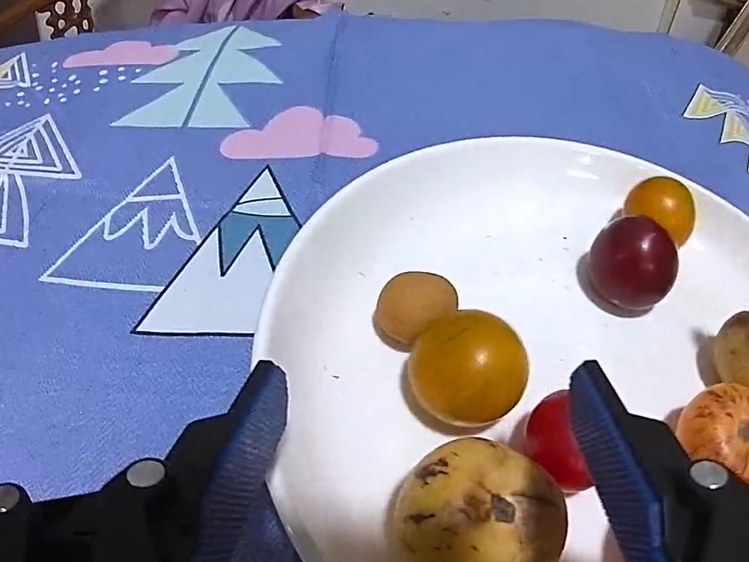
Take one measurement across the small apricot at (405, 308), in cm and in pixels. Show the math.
True size ≈ 3.1 cm
Opposite edges: (377, 332), (444, 277)
Size in the image = √((444 − 377)² + (332 − 277)²) = 87 px
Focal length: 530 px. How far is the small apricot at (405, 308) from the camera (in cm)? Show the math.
Depth = focal length × true size / size in the image = 530 × 3.1 / 87 = 18.9 cm
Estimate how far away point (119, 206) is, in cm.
22.9
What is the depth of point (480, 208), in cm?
24.1
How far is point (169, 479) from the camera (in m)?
0.072
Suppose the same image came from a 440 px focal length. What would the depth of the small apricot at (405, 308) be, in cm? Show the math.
Depth = focal length × true size / size in the image = 440 × 3.1 / 87 = 15.7 cm
